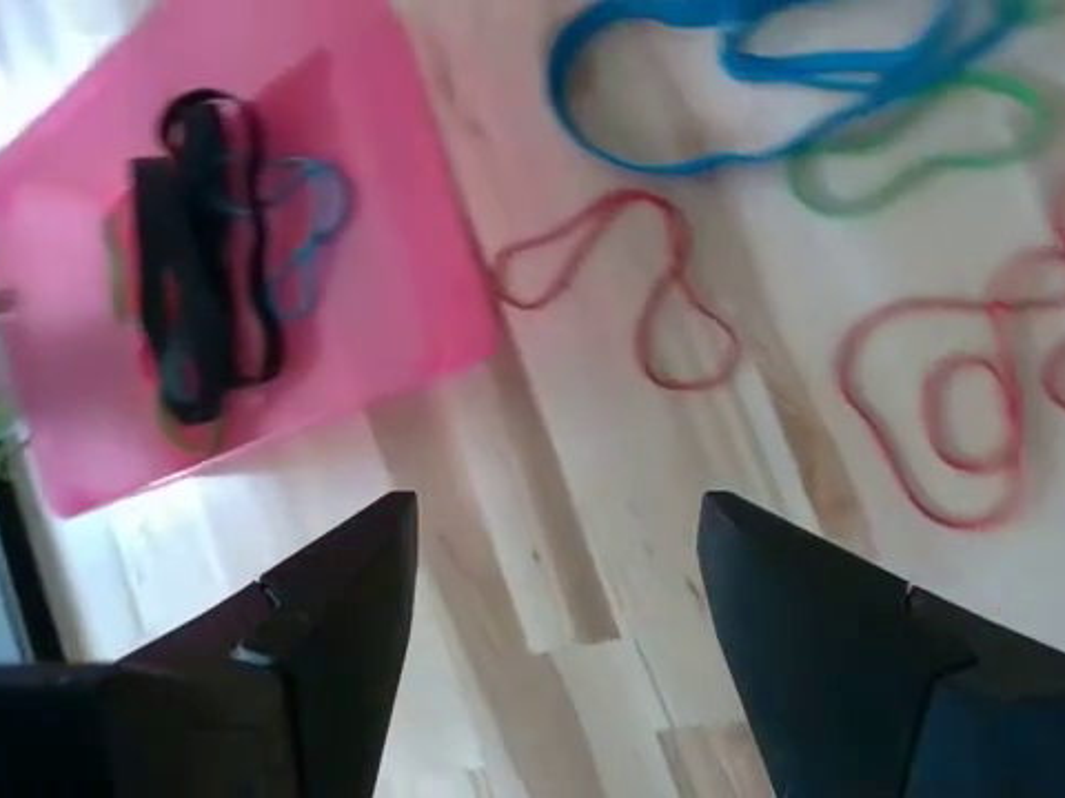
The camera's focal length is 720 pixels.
I'd like the real length of the black strap seen at [189, 211], please. Measure in m. No need to be exact.
Answer: I'd put the black strap seen at [189, 211] at 0.16 m.
The pink bin seen at [313, 56] is how far from the black strap seen at [189, 211]? Measure in m. No need to be exact.
Answer: My estimate is 0.10 m.
The black strap seen at [189, 211] is how far from the camera? Measure in m. No need to be exact.
Answer: That's 0.36 m.
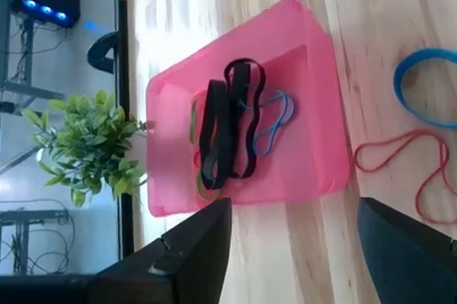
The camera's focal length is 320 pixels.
The black strap seen at [227, 94] is how far from the green potted plant seen at [85, 147]? Measure in m. No need to be exact.
Answer: My estimate is 0.19 m.
The green potted plant is how far from the camera? Measure in m. No need to be exact.
Answer: That's 0.40 m.
